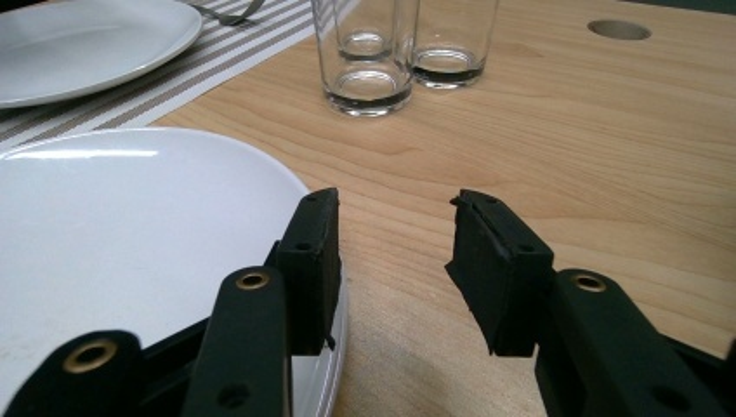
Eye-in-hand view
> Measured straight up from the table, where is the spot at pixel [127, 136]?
2.3cm
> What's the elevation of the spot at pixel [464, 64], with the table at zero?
1.6cm
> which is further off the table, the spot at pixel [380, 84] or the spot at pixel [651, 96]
The spot at pixel [380, 84]
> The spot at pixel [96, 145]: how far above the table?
2.2cm
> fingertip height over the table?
3.8cm
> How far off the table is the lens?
12.3cm
